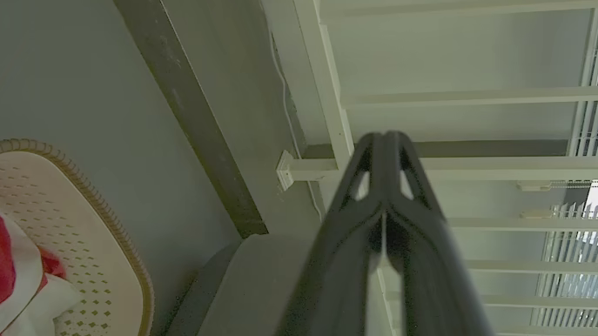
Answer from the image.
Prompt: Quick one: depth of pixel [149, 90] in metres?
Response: 0.740

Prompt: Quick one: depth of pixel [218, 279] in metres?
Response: 0.771

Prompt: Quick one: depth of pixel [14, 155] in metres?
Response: 0.396

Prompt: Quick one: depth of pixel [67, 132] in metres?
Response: 0.600

